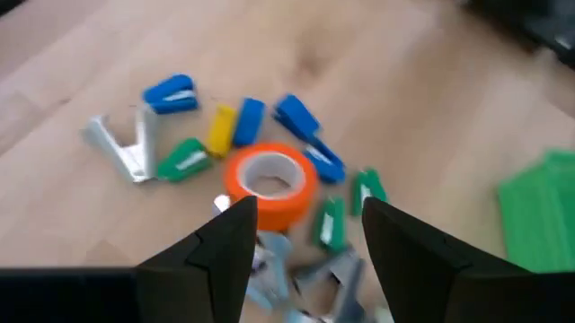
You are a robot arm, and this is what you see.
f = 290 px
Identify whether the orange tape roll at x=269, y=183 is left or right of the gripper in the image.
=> left
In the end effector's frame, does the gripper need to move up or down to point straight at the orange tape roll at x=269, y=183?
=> down
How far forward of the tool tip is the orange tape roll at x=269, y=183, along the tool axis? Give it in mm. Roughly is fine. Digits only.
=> 114
